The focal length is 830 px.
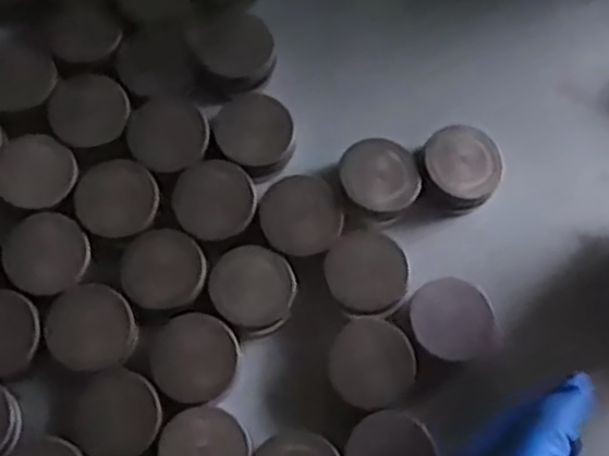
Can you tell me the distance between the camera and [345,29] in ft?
1.209

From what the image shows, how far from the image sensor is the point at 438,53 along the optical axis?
372mm

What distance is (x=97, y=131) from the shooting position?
1.089 feet

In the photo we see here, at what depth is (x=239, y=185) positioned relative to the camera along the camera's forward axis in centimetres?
32.5

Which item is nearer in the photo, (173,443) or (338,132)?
(173,443)

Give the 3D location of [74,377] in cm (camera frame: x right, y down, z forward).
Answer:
(-8.5, 5.6, 30.4)

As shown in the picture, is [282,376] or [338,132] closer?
[282,376]

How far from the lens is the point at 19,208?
319mm

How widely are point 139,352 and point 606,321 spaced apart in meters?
0.181

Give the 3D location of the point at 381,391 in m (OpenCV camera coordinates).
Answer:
(0.029, 0.061, 0.309)

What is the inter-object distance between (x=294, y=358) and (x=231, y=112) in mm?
102

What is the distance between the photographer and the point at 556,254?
34.0 cm

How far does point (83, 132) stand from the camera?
33.2 centimetres

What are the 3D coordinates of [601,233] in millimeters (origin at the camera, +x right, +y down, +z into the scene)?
(120, 2, 340)

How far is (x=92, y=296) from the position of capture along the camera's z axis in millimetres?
310

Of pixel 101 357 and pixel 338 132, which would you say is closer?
pixel 101 357

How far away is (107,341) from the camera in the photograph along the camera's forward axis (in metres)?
0.306

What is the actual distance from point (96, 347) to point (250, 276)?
0.207 ft

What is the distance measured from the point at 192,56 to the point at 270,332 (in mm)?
123

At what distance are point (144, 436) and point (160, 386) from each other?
0.018m

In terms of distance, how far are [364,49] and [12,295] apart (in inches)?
7.14
